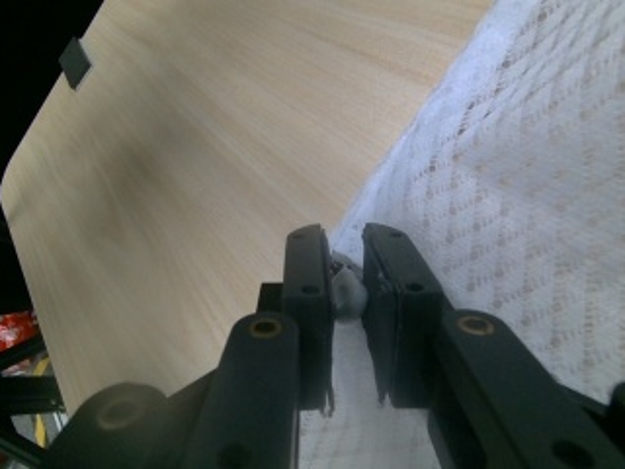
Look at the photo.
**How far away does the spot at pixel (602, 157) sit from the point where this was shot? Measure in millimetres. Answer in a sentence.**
Seen from the camera, the spot at pixel (602, 157) lies at a depth of 97 millimetres.

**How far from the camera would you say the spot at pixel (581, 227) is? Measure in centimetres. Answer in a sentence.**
In this image, the depth of the spot at pixel (581, 227) is roughly 9.9 centimetres.

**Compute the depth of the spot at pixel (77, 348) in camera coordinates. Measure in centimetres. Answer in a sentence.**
The estimated depth of the spot at pixel (77, 348) from the camera is 21.1 centimetres.

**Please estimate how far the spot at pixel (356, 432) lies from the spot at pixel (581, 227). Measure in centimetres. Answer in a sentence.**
The segment joining the spot at pixel (356, 432) and the spot at pixel (581, 227) has a length of 7.8 centimetres.

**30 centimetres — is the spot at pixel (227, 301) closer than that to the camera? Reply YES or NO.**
YES

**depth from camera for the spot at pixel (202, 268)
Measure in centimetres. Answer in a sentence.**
The z-distance from the camera to the spot at pixel (202, 268) is 17.2 centimetres.

